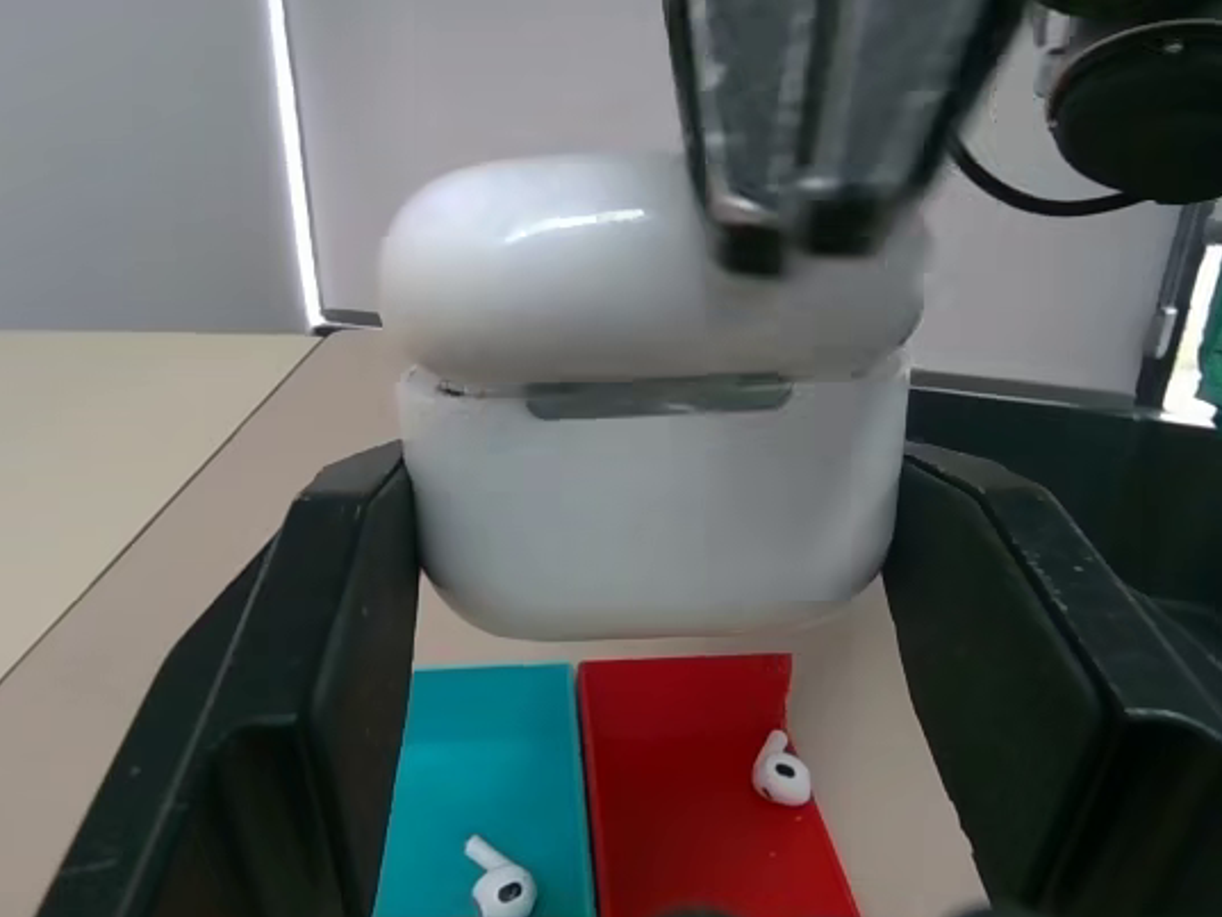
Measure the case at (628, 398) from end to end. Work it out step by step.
Actual size ~ 4.7 cm
Edge pixels: (397, 398), (906, 398)
Apparent size = 906 - 397 = 509 px
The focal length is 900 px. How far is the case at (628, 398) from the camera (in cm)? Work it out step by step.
Distance from the camera = focal length * actual size / apparent size = 900 * 4.7 / 509 = 8.3 cm
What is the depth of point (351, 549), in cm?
7.5
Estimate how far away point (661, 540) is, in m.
0.086
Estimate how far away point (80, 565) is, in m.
0.444
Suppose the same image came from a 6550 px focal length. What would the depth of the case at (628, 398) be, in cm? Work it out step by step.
Distance from the camera = focal length * actual size / apparent size = 6550 * 4.7 / 509 = 60.5 cm
